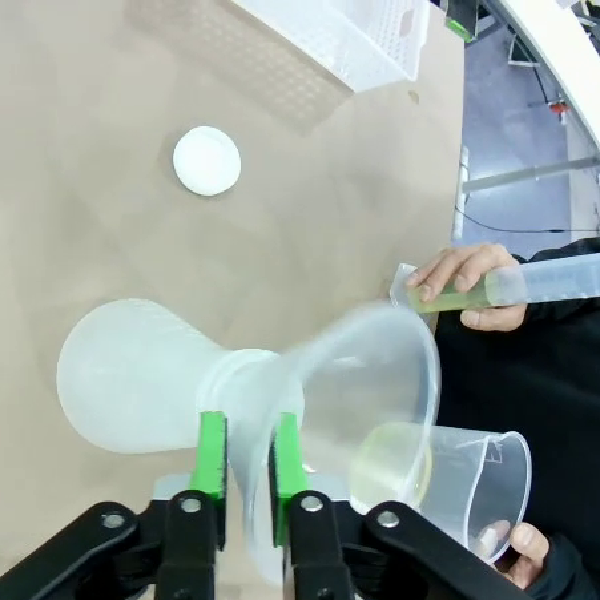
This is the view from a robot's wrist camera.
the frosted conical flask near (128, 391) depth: 33.0 cm
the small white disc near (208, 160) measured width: 5.6 cm
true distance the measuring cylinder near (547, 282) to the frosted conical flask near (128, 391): 32.8 cm
